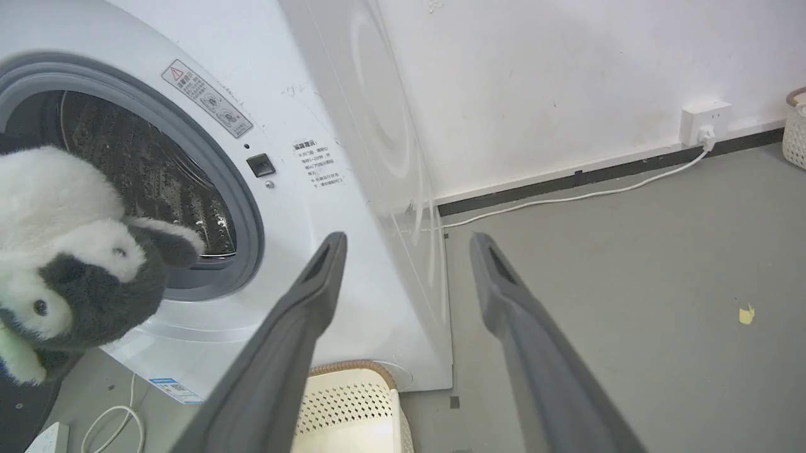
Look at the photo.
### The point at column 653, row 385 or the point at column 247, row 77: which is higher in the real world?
It's the point at column 247, row 77.

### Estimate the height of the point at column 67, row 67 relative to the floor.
Its height is 622 millimeters.

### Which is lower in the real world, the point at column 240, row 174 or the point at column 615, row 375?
The point at column 615, row 375 is lower.

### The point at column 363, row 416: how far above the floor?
Its height is 28 millimeters.

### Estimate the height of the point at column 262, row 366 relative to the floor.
It's 523 millimeters up.

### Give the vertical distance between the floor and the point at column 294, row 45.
Its height is 567 millimeters.

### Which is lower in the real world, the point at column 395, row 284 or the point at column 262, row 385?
It's the point at column 395, row 284.

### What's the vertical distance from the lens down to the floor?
It's 572 millimeters up.

